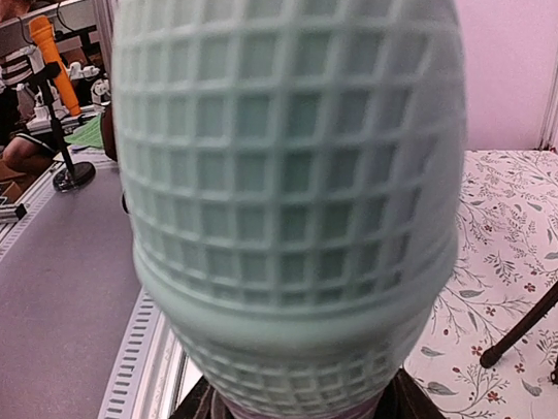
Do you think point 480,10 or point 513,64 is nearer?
point 480,10

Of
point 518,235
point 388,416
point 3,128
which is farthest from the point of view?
point 3,128

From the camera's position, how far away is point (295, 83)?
0.04 m

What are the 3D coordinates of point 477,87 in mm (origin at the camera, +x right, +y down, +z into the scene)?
(443, -277, 673)

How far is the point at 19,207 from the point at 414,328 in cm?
80.7

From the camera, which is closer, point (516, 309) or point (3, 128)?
point (516, 309)

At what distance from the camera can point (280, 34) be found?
0.03m

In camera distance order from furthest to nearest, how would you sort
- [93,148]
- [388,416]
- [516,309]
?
[93,148], [516,309], [388,416]

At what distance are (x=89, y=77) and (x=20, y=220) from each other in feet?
2.08

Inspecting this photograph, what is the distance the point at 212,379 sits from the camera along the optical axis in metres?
0.06

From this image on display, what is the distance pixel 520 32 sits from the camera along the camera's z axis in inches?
22.93

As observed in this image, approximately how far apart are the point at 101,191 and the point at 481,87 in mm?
860

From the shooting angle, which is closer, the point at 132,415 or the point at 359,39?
the point at 359,39

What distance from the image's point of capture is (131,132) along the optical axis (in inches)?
1.78

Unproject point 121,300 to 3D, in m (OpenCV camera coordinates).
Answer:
(-0.211, 0.121, 0.427)

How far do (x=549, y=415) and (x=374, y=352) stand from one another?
1.181 ft

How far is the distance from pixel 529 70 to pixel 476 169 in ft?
1.03

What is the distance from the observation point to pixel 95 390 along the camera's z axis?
1.043ft

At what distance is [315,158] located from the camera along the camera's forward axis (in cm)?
3.9

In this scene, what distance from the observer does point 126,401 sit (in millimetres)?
307

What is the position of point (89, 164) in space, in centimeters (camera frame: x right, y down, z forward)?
(-45.2, -10.5, 75.0)

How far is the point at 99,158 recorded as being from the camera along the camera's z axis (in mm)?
813
